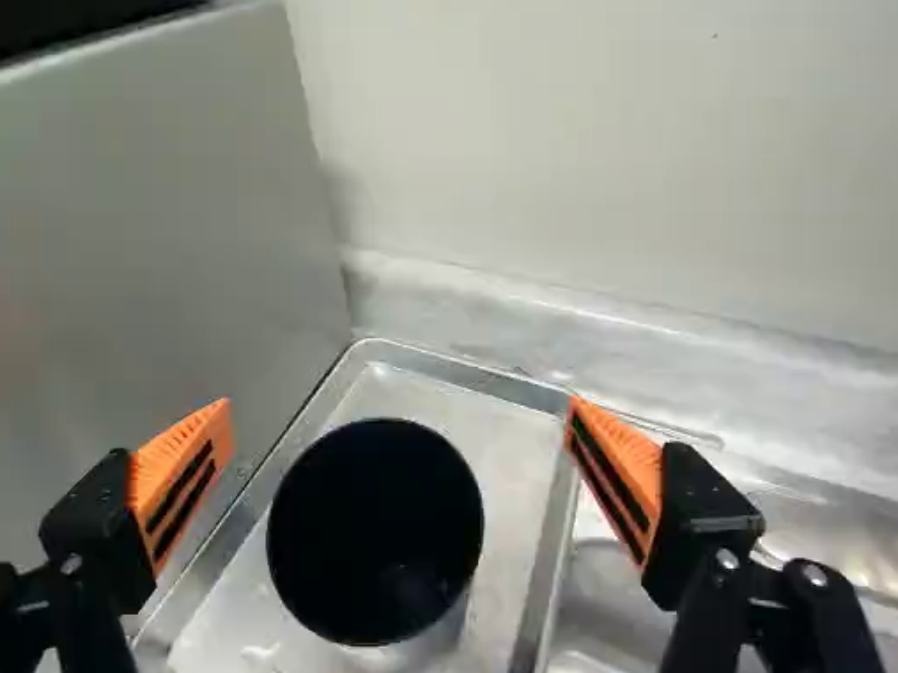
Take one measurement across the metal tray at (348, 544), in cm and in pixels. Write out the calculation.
Real size ≈ 24.0 cm
Edge pixels: (224, 519), (553, 587)
Size in the image = √((553 − 224)² + (587 − 519)²) = 336 px
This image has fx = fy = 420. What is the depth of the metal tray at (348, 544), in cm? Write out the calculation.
Distance = focal length × real size ÷ size in the image = 420 × 24.0 ÷ 336 = 30.0 cm
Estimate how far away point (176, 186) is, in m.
0.216
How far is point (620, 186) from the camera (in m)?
0.308
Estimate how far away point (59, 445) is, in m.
0.194
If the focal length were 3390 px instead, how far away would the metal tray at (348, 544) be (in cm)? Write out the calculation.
Distance = focal length × real size ÷ size in the image = 3390 × 24.0 ÷ 336 = 242.1 cm
